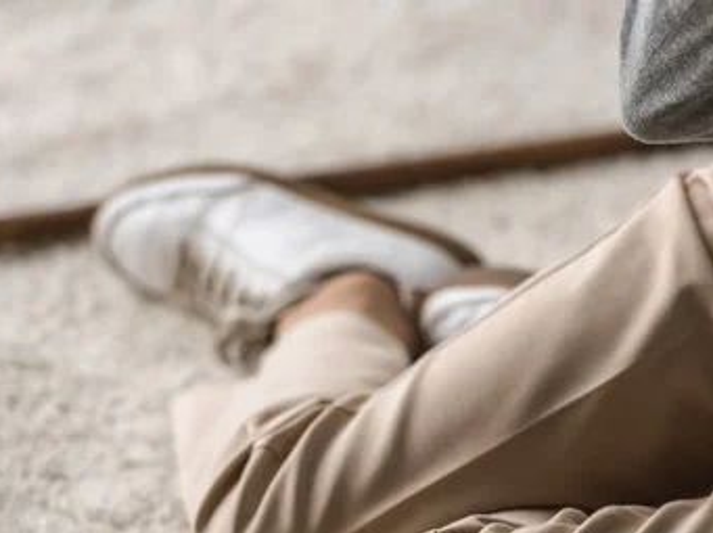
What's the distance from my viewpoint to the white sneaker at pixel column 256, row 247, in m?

1.677m.

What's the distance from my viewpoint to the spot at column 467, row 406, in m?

1.383m.

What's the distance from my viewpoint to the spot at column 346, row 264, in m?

1.639m.

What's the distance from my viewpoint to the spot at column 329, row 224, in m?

1.695m.

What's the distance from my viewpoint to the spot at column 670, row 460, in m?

1.373m.

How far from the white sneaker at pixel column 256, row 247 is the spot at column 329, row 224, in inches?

About 2.2in apart.

